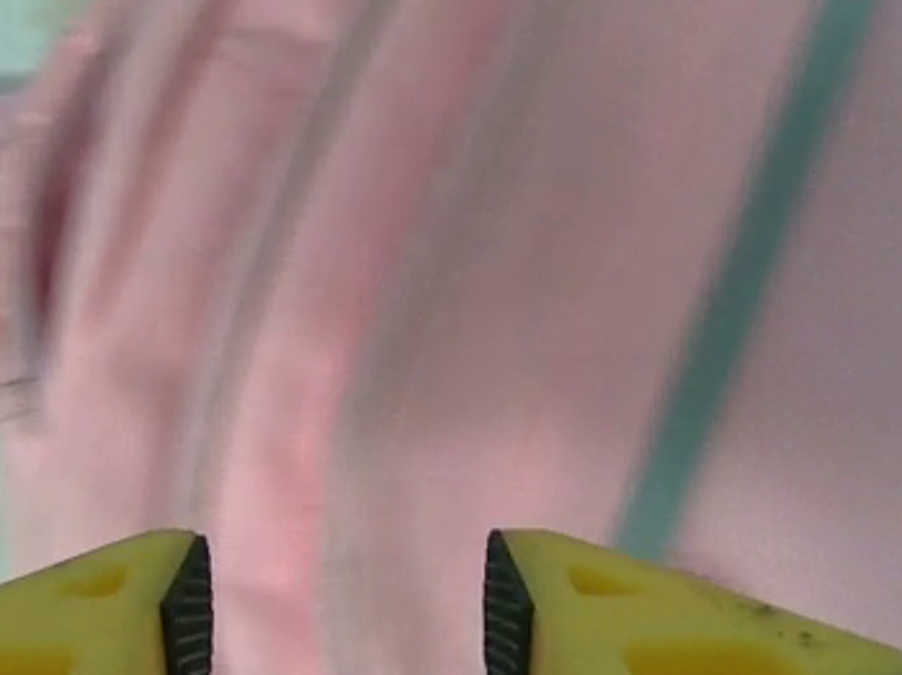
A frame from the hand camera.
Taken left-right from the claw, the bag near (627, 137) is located 5.6 centimeters to the right.
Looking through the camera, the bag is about 20.0 centimeters away.
